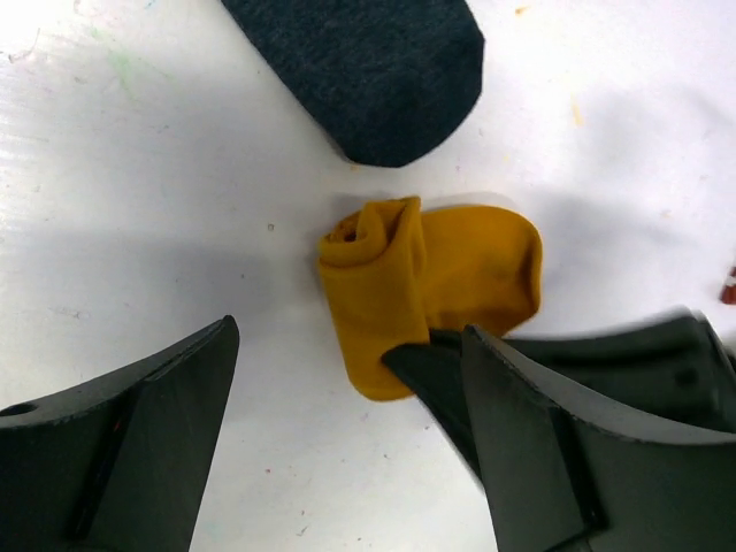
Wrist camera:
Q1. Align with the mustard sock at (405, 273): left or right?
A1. To reach the mustard sock at (405, 273), the hand has to go right.

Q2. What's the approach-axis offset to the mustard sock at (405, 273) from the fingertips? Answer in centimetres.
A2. In the pointing direction, the distance still to close between the jaws and the mustard sock at (405, 273) is 3.6 centimetres.

